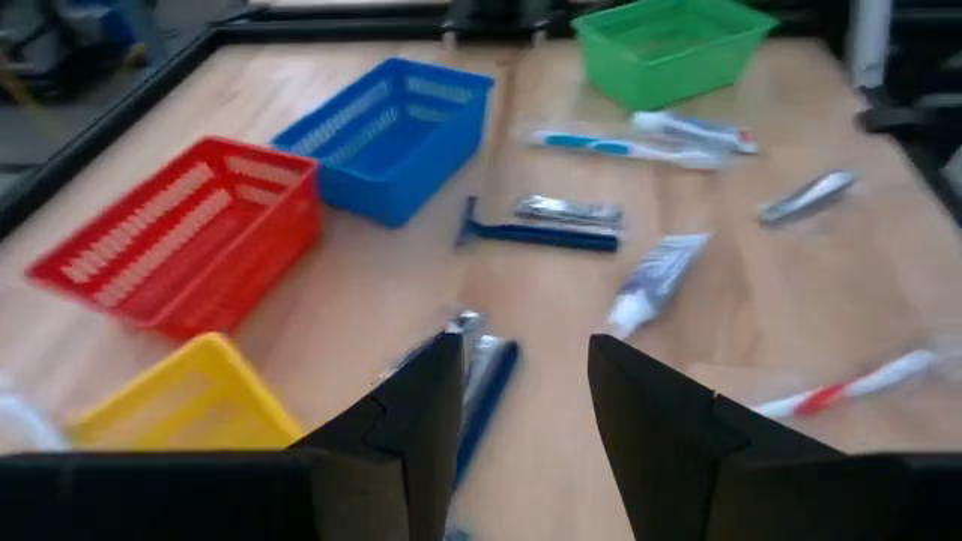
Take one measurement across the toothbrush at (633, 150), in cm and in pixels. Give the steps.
Actual size ≈ 16.3 cm
Opposite edges: (530, 138), (728, 162)
Size in the image = √((728 - 530)² + (162 - 138)²) = 199 px
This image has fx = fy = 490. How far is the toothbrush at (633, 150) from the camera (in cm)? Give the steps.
Depth = focal length × actual size / size in the image = 490 × 16.3 / 199 = 40.1 cm
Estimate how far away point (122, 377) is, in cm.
29.3
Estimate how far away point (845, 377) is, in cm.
26.4
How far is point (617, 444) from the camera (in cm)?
8.9
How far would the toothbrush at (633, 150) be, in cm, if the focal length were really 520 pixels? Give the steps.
Depth = focal length × actual size / size in the image = 520 × 16.3 / 199 = 42.6 cm
